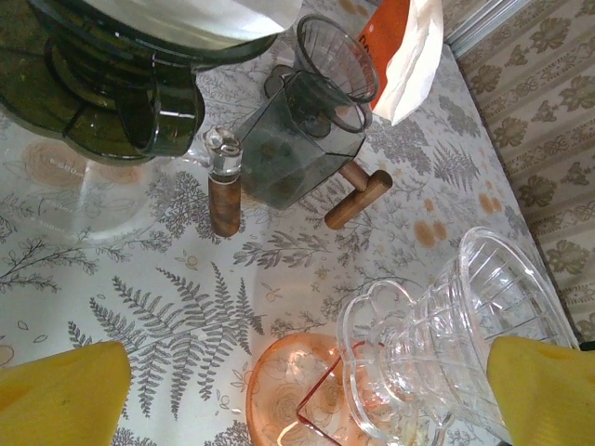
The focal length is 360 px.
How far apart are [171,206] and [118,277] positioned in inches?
2.71

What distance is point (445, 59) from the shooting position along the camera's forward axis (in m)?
0.771

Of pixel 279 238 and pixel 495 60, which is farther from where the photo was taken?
pixel 495 60

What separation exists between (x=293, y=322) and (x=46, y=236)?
0.638 ft

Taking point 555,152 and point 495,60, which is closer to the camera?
point 555,152

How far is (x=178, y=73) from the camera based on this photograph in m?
0.117

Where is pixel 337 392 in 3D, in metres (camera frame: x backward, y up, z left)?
(-0.313, -0.147, -0.032)

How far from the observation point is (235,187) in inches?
9.07

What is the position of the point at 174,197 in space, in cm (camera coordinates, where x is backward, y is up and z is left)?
(-29.4, 2.1, 10.3)

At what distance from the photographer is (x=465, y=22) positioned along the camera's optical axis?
0.815 metres

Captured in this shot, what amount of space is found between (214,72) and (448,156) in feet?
1.358

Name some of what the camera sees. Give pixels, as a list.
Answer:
- clear ribbed dripper (446,334)

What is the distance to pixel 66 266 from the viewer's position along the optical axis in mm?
232

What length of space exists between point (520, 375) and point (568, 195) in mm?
775

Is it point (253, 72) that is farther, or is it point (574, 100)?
point (574, 100)

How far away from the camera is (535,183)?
738 millimetres

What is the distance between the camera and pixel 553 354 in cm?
7.8

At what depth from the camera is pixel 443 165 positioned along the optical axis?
0.584m
